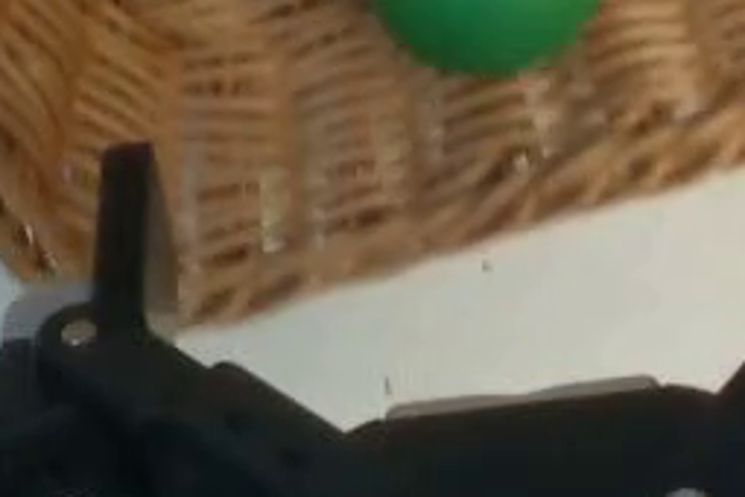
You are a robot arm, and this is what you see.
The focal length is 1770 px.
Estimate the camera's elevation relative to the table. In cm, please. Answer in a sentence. It's 34.4cm up.
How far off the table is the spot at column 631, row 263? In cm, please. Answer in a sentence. Its height is 0.0cm.
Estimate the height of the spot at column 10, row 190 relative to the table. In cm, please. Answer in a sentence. It's 6.0cm up.
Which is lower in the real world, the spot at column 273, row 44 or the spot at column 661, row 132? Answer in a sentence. The spot at column 273, row 44 is lower.
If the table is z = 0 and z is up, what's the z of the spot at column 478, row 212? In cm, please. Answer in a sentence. Its height is 5.8cm.
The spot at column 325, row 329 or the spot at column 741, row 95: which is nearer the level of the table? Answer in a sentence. It's the spot at column 325, row 329.
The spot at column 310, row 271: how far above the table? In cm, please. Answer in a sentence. Its height is 6.0cm.
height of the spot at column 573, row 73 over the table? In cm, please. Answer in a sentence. It's 3.8cm up.
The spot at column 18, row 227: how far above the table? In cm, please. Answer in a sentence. Its height is 5.5cm.
